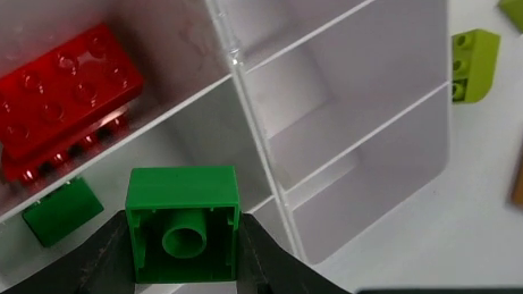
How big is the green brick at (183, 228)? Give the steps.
Physical span ≈ 3.5 cm
Opposite edges: (182, 168), (185, 282)
Apparent span = √((185 − 182)² + (282 − 168)²) = 114 px
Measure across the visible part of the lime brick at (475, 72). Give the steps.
Physical span ≈ 4.4 cm
Opposite edges: (475, 30), (475, 101)
Apparent span = 101 − 30 = 71 px
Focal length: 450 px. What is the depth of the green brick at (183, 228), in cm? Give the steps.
Depth = focal length × physical span ÷ apparent span = 450 × 3.5 ÷ 114 = 13.8 cm
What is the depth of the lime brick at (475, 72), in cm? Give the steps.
Depth = focal length × physical span ÷ apparent span = 450 × 4.4 ÷ 71 = 27.9 cm
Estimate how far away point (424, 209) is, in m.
0.306
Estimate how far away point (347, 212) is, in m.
0.240
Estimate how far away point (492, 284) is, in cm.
32.8
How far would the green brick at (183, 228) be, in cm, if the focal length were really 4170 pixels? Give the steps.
Depth = focal length × physical span ÷ apparent span = 4170 × 3.5 ÷ 114 = 128.0 cm
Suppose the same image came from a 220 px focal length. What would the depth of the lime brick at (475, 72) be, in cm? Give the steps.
Depth = focal length × physical span ÷ apparent span = 220 × 4.4 ÷ 71 = 13.6 cm
